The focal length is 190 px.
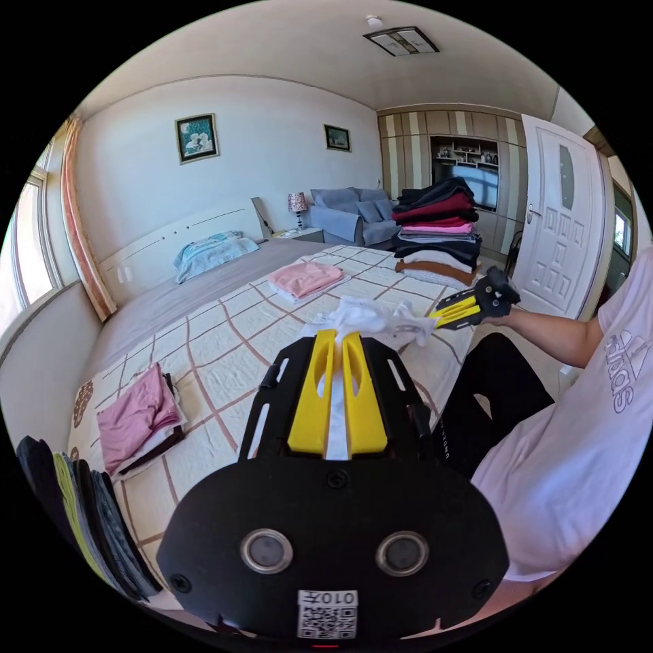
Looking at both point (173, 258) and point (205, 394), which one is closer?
point (205, 394)

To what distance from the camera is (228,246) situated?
1.82 m

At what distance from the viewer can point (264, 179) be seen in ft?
7.01

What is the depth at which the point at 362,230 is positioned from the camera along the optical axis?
2433 millimetres

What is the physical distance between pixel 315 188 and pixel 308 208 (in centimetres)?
49.9

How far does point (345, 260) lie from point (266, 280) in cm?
54.0

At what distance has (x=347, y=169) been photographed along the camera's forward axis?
292.2cm

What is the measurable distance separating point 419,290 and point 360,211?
2987 millimetres

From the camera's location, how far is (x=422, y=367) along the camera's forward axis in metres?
0.52

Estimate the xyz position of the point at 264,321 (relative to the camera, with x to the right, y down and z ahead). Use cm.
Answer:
(-27.4, -5.0, 77.9)

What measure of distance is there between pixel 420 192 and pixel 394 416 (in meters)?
1.02

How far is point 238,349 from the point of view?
0.65m

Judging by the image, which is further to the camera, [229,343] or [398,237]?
[398,237]

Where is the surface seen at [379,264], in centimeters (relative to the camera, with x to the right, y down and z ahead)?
(31.5, -43.4, 113.6)

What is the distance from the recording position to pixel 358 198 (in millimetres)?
3070

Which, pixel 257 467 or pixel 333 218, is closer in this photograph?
pixel 257 467

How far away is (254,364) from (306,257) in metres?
1.02

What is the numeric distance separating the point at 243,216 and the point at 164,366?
7.796 ft

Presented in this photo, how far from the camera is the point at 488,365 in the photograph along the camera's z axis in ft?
1.82

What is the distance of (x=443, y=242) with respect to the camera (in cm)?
72.7

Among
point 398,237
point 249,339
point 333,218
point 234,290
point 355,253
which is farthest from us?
point 333,218

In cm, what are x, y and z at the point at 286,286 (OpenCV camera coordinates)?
(-20.3, -22.5, 88.2)

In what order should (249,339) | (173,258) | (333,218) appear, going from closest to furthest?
(249,339) < (173,258) < (333,218)
